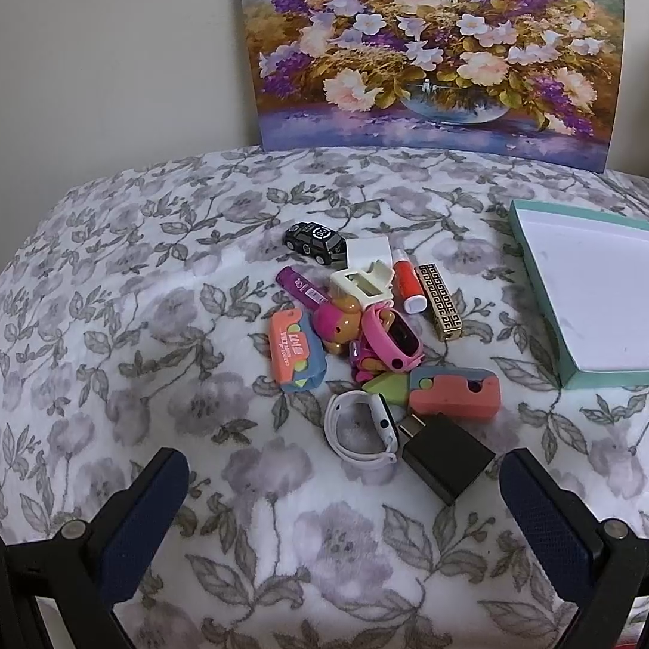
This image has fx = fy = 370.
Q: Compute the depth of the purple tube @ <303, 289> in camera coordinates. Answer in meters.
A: 0.339 m
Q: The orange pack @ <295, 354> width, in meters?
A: 0.042 m
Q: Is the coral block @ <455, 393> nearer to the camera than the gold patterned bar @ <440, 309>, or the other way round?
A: the coral block
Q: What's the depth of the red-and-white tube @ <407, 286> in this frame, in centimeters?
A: 31.3 cm
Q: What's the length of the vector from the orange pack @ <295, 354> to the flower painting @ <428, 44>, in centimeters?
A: 47.9 cm
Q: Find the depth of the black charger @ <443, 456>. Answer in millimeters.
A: 225 mm
